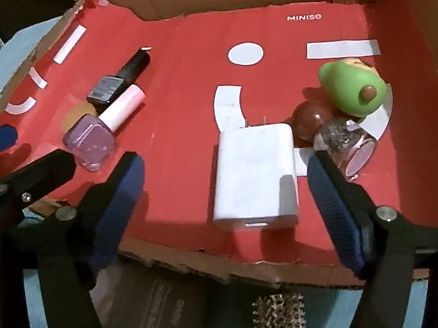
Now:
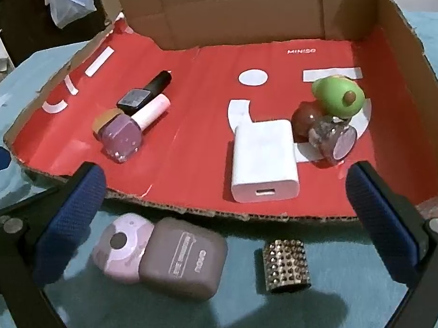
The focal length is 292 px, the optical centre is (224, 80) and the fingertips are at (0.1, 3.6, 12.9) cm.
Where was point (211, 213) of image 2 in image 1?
[182, 270]
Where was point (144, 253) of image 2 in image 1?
[112, 303]
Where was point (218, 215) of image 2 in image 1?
[192, 272]
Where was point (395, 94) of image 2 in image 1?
[422, 78]
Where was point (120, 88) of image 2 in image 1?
[93, 74]
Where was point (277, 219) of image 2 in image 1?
[267, 285]
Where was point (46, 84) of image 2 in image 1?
[9, 83]
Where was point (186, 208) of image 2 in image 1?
[154, 258]
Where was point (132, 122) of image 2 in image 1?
[99, 125]
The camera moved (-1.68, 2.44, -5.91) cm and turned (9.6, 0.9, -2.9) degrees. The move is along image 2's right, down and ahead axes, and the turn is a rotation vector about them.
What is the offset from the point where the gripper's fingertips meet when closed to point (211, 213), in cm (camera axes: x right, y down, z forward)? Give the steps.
Match in image 1: (182, 270)
Lens distortion: too large to triangulate
Depth ≈ 15.1 cm
Right of the camera ≈ -0.8 cm
Down from the camera ≈ 7.4 cm
Offset = (right, down, depth) - fingertips = (-0.8, 7.4, 15.1) - (0.1, 3.6, 12.9) = (-0.9, 3.8, 2.2) cm
Between the fingers? no
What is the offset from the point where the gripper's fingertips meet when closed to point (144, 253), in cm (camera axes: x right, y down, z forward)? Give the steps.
Match in image 1: (112, 303)
Lens distortion: too large to triangulate
Depth ≈ 14.5 cm
Right of the camera ≈ -4.7 cm
Down from the camera ≈ 10.1 cm
Offset = (right, down, depth) - fingertips = (-4.7, 10.1, 14.5) - (0.1, 3.6, 12.9) = (-4.8, 6.5, 1.6) cm
Between the fingers? no
